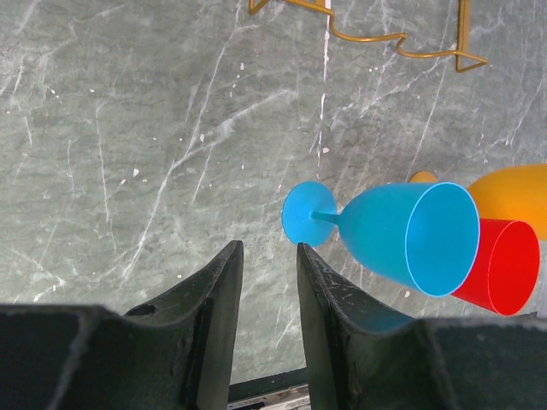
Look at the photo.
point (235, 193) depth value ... 33.2 cm
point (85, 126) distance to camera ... 26.5 cm
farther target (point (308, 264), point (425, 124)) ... point (425, 124)
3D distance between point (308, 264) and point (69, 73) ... 25.2 cm
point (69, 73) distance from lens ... 25.7 cm
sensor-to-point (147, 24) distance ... 28.2 cm
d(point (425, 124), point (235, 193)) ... 30.2 cm
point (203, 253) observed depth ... 32.0 cm
